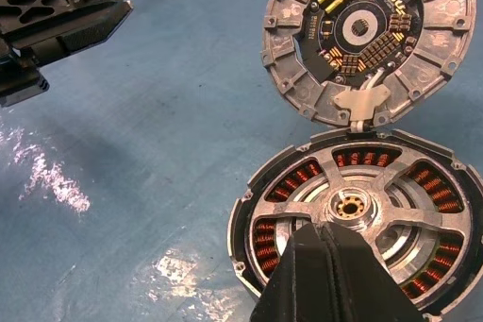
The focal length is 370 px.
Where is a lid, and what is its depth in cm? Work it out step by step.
Pixel: (361, 42)
Opposite edges: (263, 48), (467, 48)
Span in pixels = 467 − 263 = 204 px
True span ≈ 8.9 cm
Distance = focal length × true span ÷ span in pixels = 370 × 8.9 ÷ 204 = 16.1 cm
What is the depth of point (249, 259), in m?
0.144
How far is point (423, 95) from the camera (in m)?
0.155
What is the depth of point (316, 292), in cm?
6.9
